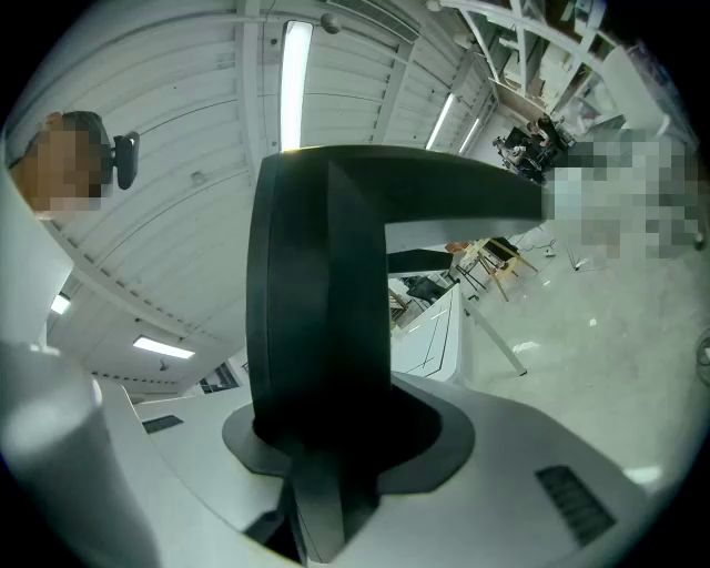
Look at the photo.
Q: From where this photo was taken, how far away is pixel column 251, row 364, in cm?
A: It's about 6.2 centimeters away.
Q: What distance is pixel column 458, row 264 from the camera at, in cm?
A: Around 280.3 centimeters.
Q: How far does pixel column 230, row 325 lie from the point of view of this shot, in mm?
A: Pixel column 230, row 325 sits about 3182 millimeters away.
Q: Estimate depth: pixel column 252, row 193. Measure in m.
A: Roughly 1.669 meters.
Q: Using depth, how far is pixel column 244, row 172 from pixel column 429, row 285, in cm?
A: Close to 282.6 centimeters.
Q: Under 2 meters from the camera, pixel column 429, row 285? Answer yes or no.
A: no
